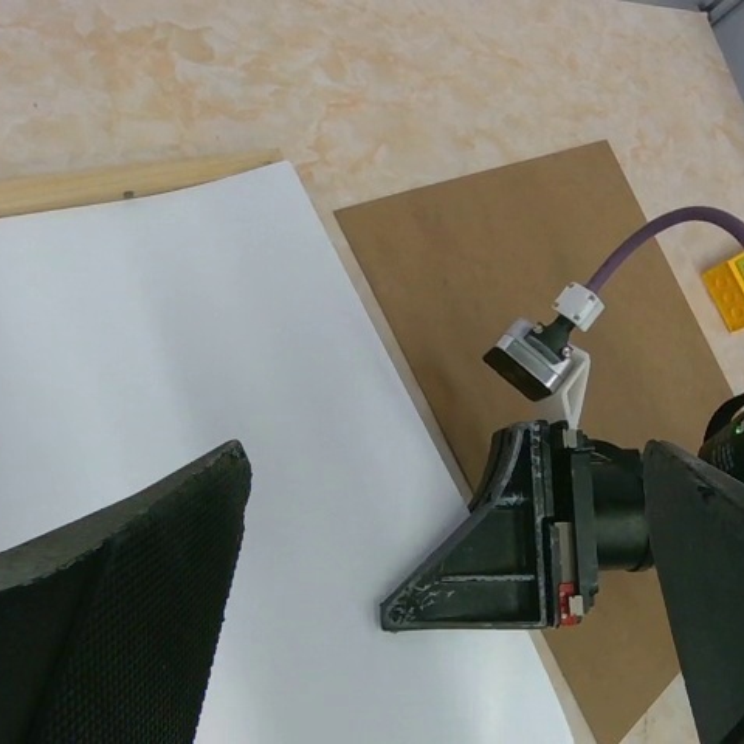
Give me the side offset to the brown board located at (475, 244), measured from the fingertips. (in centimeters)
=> 2 cm right
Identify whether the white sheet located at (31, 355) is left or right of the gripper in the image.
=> left
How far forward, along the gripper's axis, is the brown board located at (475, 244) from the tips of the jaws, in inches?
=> 12 in
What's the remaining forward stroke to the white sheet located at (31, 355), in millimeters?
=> 137 mm
